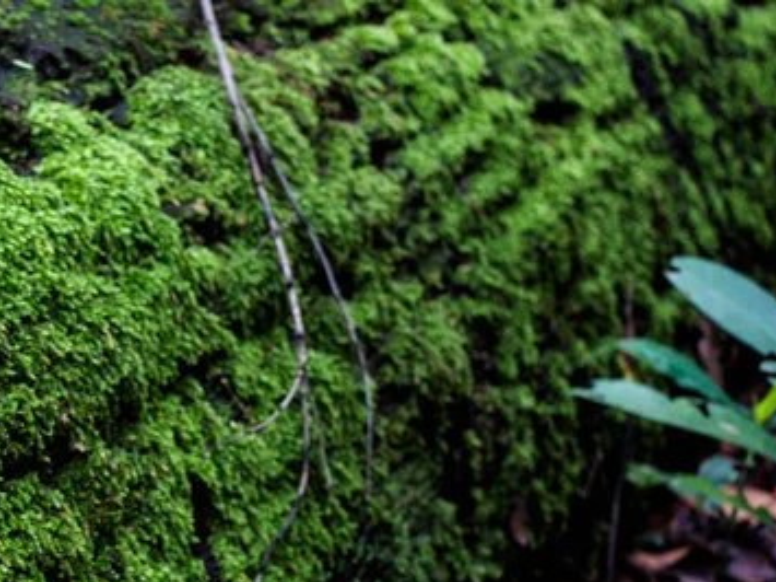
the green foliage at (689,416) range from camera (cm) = 77
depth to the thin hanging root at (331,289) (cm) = 76
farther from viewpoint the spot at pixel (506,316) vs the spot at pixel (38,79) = spot at pixel (506,316)
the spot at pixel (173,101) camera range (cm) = 74
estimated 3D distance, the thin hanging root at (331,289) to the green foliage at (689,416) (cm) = 23
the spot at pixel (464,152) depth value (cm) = 85
